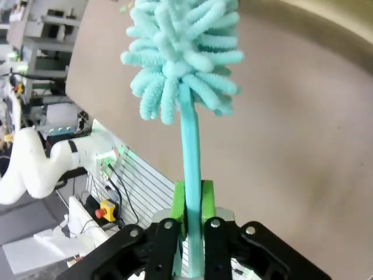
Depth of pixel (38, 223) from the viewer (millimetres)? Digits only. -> 3038
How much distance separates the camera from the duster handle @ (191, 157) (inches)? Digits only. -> 4.6
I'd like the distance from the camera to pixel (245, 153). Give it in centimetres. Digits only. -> 40.7
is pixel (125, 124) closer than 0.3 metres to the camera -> No
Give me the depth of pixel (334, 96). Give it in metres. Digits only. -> 0.296
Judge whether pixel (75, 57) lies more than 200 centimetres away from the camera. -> No
